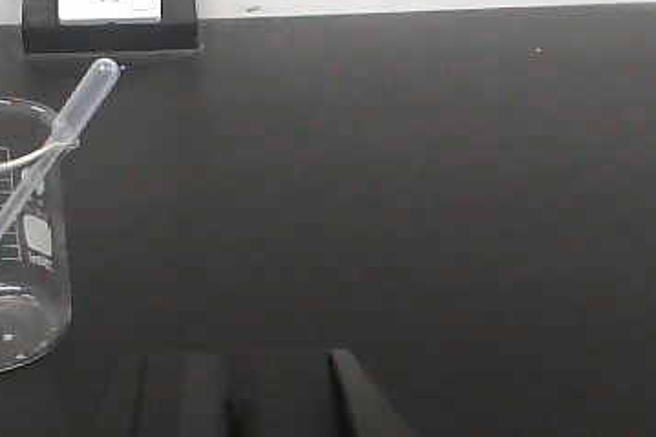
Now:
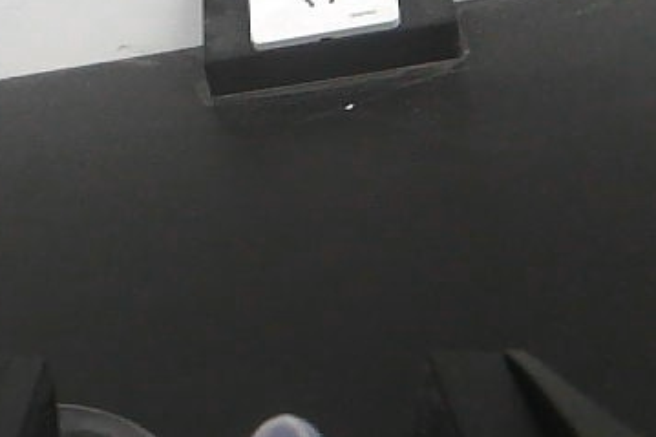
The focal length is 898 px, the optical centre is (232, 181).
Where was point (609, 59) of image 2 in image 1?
[287, 58]
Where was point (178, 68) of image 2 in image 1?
out of view
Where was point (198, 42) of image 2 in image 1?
[17, 15]
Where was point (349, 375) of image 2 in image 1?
[114, 183]
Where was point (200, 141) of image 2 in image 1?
[15, 77]
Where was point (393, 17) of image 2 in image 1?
[157, 15]
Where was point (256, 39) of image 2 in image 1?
[61, 17]
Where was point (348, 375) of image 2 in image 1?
[113, 183]
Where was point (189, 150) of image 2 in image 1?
[7, 82]
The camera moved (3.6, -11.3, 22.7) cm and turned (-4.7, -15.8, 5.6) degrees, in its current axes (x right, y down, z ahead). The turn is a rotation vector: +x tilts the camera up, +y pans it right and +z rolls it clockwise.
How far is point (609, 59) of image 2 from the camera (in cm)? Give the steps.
In image 1: (287, 58)
Lens distortion: small
Corrected for the turn = (287, 58) rotated by (4.7, 15.8, -5.6) degrees = (532, -45)
Disparity in y = -45 − 59 = -104 px
Pixels from centre = -45 − 181 = -226 px
Depth = (focal length × move down − pixels from centre × move ahead) ÷ disparity = (898 × (-11.3) − (-226) × 22.7) ÷ (-104) = (-10147.4 − (-5130.2)) ÷ (-104) = -5017.2 ÷ (-104) = 48.2 cm
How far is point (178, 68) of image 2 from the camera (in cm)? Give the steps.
In image 1: out of view, so can't triangulate
Depth ≈ 60.4 cm
